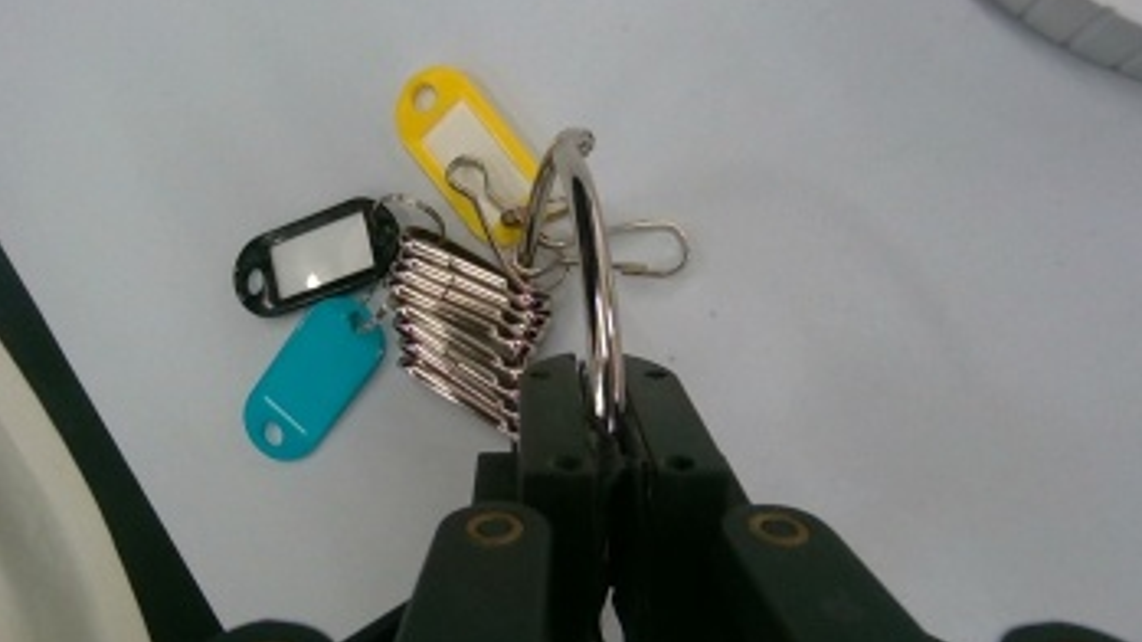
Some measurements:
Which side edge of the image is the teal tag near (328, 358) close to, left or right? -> left
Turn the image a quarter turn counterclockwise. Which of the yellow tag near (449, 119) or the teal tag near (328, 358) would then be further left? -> the yellow tag
